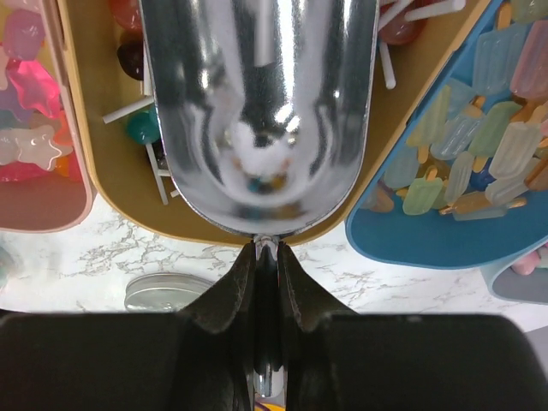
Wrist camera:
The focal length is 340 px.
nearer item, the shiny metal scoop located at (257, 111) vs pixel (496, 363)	pixel (496, 363)
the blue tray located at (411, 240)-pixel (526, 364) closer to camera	pixel (526, 364)
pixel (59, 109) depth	5.0 in
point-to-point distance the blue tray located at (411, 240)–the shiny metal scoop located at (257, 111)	4.9 in
